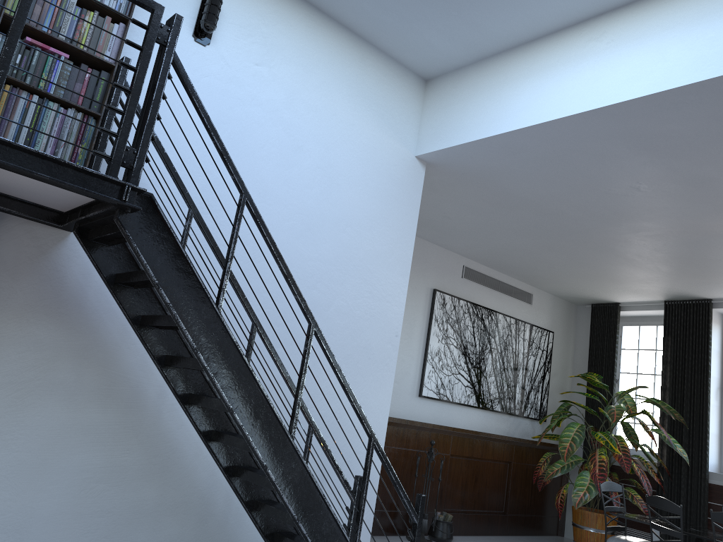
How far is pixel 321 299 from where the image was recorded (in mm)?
4385

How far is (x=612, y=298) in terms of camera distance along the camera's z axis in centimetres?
878

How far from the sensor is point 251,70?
4.16 metres

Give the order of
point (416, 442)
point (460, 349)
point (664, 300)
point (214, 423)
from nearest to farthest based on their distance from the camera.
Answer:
point (214, 423), point (416, 442), point (460, 349), point (664, 300)

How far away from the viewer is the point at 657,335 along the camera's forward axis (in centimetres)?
883

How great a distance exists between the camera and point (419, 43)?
15.7ft

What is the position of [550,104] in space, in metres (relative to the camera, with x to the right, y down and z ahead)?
(1.28, -0.95, 4.23)

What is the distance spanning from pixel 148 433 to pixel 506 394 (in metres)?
5.72

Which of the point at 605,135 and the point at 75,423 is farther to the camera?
the point at 605,135

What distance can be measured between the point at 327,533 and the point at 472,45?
349 centimetres

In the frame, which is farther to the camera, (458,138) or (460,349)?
(460,349)

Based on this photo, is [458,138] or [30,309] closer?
[30,309]

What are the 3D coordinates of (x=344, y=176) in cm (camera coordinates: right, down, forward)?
(-13, -51, 462)

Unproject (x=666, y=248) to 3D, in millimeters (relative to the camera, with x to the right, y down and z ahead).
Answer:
(3087, 29, 6339)

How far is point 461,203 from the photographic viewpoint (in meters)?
6.05

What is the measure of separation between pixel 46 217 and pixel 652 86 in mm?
3458

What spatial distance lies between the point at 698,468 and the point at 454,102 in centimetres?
567

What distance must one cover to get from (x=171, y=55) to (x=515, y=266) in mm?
6009

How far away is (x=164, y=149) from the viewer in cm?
340

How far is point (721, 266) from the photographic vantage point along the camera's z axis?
6594mm

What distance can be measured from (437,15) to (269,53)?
4.00 feet

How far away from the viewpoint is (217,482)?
3.76 meters

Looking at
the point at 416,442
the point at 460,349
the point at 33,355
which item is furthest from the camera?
the point at 460,349
